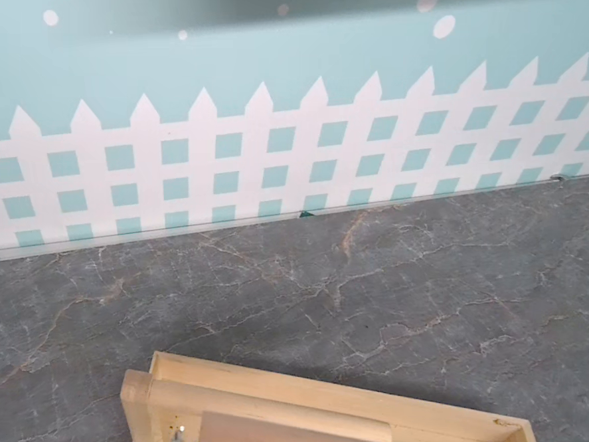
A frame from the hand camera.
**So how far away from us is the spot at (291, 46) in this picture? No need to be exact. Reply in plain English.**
Estimated at 0.44 metres.

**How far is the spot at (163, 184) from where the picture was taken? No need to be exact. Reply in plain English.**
That's 0.49 metres.

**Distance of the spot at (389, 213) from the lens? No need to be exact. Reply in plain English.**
About 0.60 metres.

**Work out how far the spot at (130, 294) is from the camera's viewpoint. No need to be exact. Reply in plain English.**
About 0.44 metres from the camera.

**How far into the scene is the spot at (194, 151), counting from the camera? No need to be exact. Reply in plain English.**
Estimated at 0.48 metres.

